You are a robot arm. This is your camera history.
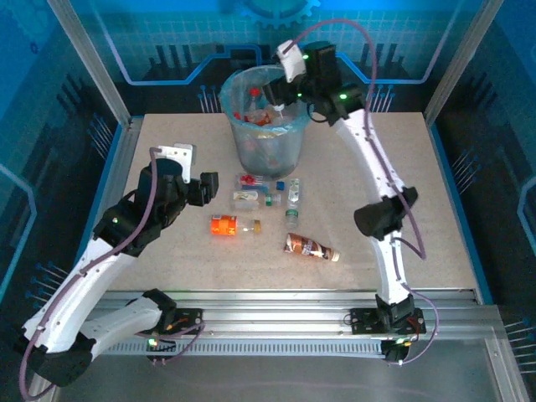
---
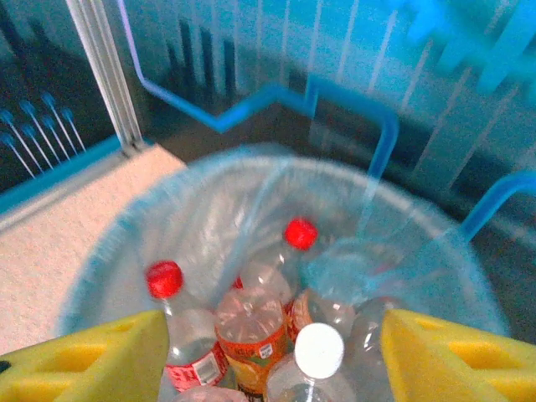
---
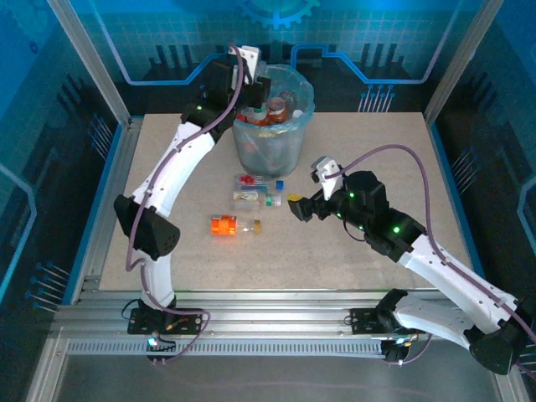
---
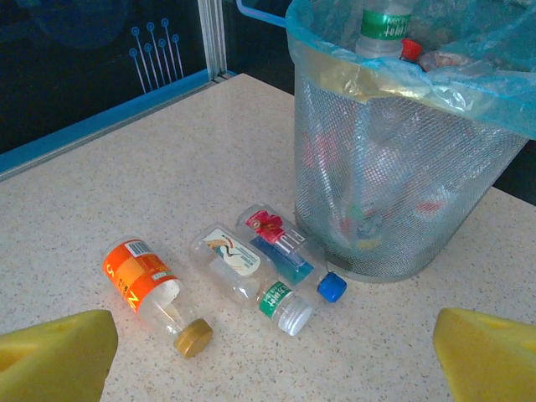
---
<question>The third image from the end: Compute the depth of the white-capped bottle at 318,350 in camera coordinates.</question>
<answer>Around 21.4 cm.</answer>
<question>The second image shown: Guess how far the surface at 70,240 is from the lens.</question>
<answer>The camera is 55.2 cm from the surface at 70,240.</answer>
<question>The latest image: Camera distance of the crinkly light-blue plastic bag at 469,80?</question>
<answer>That's 20.1 cm.</answer>
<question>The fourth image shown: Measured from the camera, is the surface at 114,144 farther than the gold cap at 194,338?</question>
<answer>Yes</answer>
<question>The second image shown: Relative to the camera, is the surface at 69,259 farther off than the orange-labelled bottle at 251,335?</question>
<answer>Yes</answer>
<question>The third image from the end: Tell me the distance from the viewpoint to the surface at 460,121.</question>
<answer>29.4 cm or so.</answer>
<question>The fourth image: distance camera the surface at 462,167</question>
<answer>Roughly 27.1 cm.</answer>
